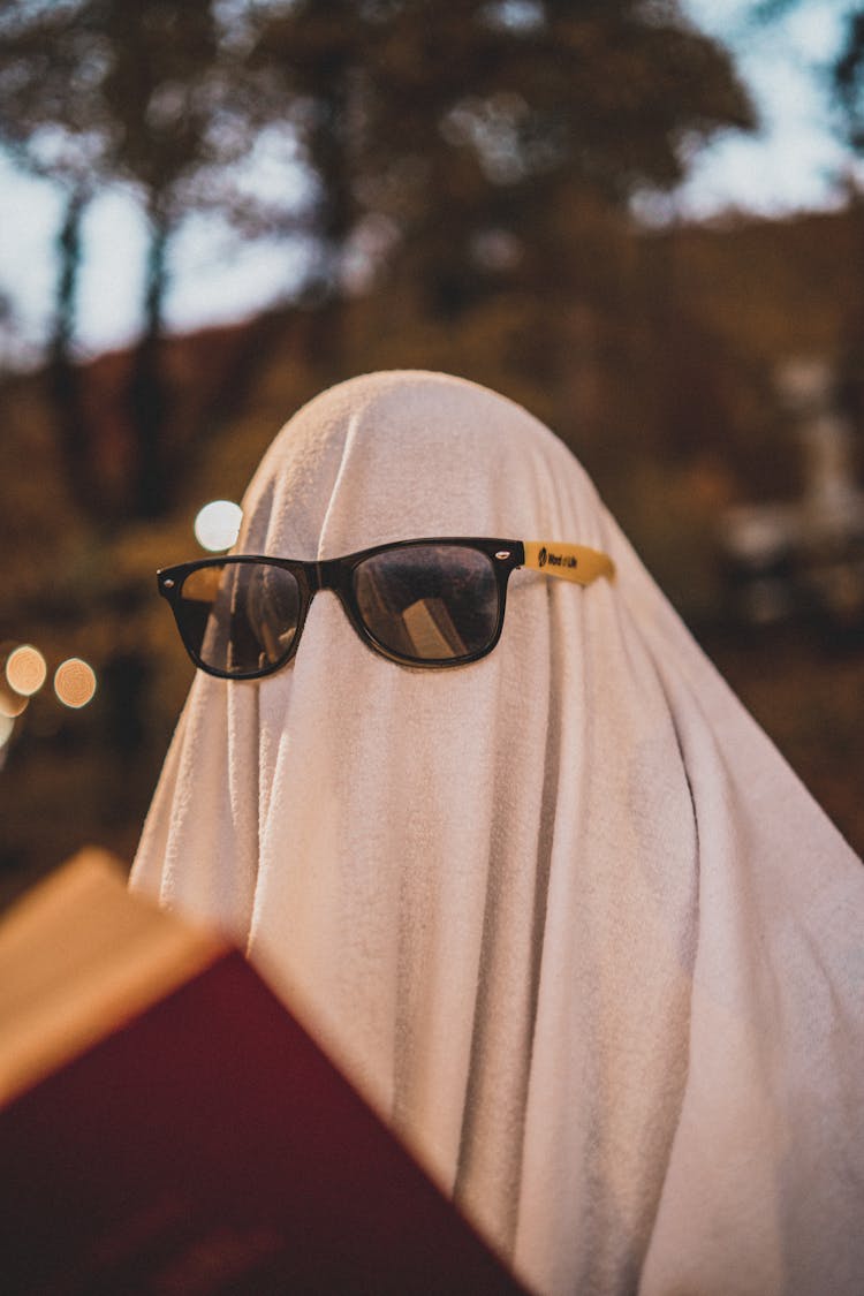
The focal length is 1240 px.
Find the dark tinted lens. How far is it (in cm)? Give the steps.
Location: (429, 600)
Edge pixels: (354, 589), (498, 611)
Span in the image = √((498 − 354)² + (611 − 589)²) = 146 px
Real span ≈ 5.6 cm
Distance = focal length × real span / span in the image = 1240 × 5.6 / 146 = 47.6 cm
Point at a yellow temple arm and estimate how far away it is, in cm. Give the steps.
Location: (568, 561)
Edge pixels: (524, 552), (614, 570)
Span in the image = √((614 − 524)² + (570 − 552)²) = 92 px
Real span ≈ 3.7 cm
Distance = focal length × real span / span in the image = 1240 × 3.7 / 92 = 49.9 cm
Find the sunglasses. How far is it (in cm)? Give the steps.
Location: (371, 597)
Edge pixels: (176, 620), (612, 573)
Span in the image = √((612 − 176)² + (620 − 573)²) = 439 px
Real span ≈ 16.9 cm
Distance = focal length × real span / span in the image = 1240 × 16.9 / 439 = 47.7 cm
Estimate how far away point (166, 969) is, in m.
0.30
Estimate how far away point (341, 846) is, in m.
0.44
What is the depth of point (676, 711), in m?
0.51
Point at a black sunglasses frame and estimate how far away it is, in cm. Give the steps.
Location: (346, 595)
Edge pixels: (173, 608), (507, 582)
Span in the image = √((507 − 173)² + (608 − 582)²) = 335 px
Real span ≈ 12.9 cm
Distance = focal length × real span / span in the image = 1240 × 12.9 / 335 = 47.7 cm
